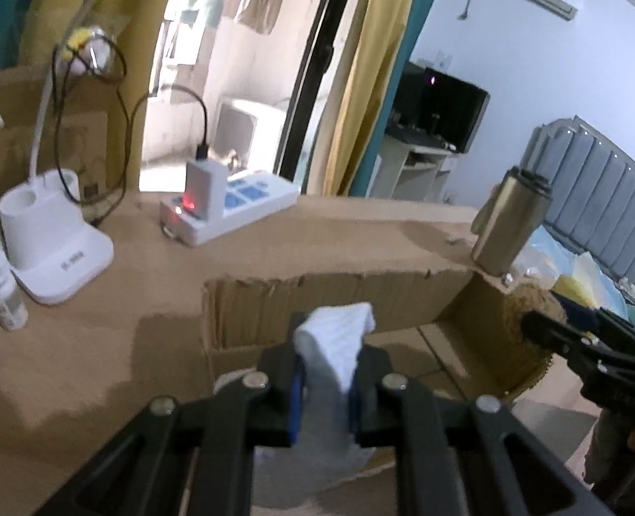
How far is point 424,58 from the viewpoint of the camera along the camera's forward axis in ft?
5.596

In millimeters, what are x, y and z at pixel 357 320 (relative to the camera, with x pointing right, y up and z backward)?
(15, -24, -116)

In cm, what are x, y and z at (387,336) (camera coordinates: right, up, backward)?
(6.4, -7.2, -26.7)

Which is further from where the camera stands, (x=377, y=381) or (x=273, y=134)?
(x=273, y=134)

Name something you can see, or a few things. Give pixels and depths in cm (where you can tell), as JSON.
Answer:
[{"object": "open cardboard box", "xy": [323, 297], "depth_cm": 21.3}, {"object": "white cloth", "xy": [336, 349], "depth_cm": 9.7}, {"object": "wooden table", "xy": [76, 364], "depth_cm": 15.6}, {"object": "white power strip", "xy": [229, 211], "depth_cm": 32.5}, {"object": "white desk lamp", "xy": [54, 245]}]

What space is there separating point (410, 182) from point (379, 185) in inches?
11.97

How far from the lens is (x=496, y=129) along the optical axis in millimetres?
1699

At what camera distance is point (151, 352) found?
0.627ft

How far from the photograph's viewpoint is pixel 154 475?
44 millimetres

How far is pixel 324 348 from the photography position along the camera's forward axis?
94 millimetres

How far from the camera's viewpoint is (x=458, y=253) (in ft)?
1.482

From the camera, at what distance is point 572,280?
379 millimetres

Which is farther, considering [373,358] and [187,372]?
[187,372]

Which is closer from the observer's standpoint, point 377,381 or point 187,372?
point 377,381

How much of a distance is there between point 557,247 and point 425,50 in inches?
62.81

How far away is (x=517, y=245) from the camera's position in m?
0.386

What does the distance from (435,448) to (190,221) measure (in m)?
0.293

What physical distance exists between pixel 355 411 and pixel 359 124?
1015 millimetres
